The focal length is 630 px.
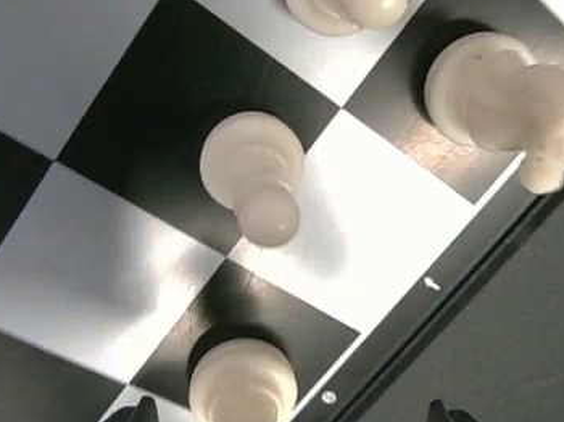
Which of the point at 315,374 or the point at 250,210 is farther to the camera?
the point at 315,374

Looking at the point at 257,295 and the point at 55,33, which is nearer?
the point at 55,33

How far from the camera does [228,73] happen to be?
0.094 meters

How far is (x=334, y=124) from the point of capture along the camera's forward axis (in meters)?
0.100

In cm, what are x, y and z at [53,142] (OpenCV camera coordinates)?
(-3.4, -1.0, 9.4)

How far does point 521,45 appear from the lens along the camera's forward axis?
0.093 metres

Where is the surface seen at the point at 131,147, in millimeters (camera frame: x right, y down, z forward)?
(-23, -10, 96)

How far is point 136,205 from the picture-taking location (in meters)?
0.101

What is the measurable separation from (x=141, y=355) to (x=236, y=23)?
0.060 m

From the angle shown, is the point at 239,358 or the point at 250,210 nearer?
the point at 250,210

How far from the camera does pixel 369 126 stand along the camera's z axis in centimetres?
10.1

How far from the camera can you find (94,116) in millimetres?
93

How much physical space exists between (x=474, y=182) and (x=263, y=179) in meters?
0.043

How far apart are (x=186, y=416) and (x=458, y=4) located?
0.088 m

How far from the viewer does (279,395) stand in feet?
0.364

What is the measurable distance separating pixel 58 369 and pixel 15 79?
2.03 inches

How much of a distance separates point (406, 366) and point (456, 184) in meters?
0.040

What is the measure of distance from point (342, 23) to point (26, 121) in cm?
4.7

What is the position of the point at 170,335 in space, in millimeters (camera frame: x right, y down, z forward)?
(-20, 22, 112)

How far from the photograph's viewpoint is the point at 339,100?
99mm

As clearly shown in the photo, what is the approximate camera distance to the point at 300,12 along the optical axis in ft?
0.287
